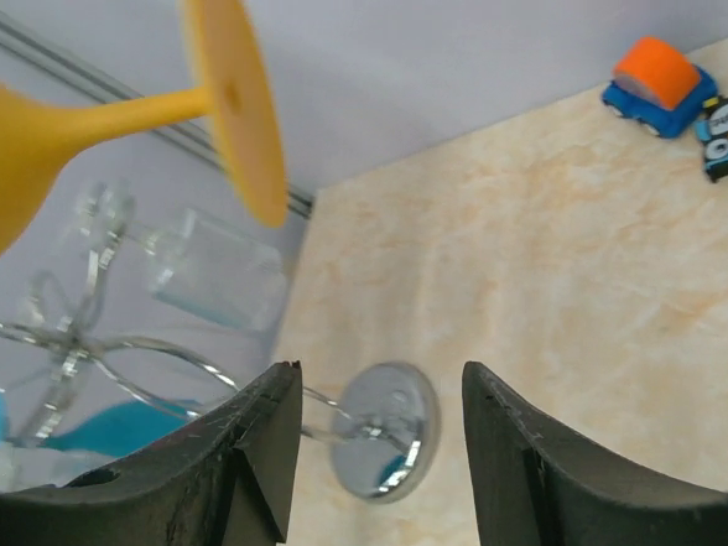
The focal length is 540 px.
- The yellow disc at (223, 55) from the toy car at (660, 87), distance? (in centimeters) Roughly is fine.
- Straight-line distance, the yellow disc at (223, 55) to the toy car at (660, 87): 40 centimetres.
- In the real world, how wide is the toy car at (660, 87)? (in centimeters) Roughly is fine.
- In reality, the toy car at (660, 87) is 8 centimetres wide.
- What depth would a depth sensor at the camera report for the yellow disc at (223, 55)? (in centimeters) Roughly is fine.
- The yellow disc at (223, 55) is at a depth of 13 centimetres.
